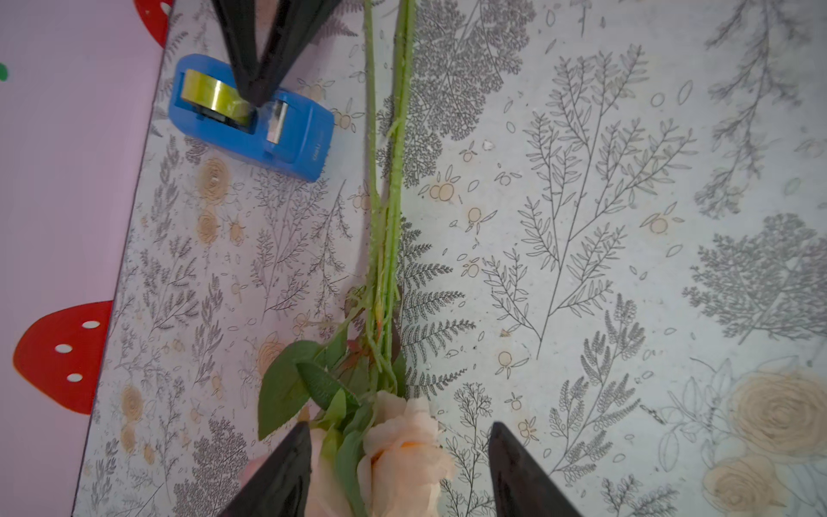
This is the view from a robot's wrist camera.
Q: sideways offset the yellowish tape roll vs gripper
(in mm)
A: 122 millimeters to the left
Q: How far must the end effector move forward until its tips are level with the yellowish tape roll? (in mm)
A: approximately 148 millimeters
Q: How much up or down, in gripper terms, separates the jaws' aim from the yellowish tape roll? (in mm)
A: 98 millimeters up
